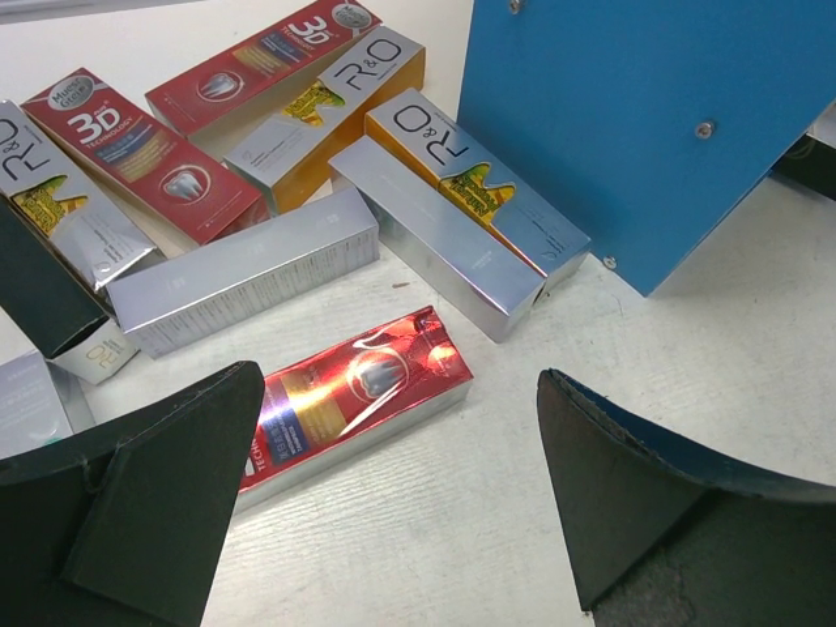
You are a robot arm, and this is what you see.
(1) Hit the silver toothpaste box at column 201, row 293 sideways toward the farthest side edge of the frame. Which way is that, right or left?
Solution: right
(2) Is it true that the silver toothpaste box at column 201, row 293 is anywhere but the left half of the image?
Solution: no
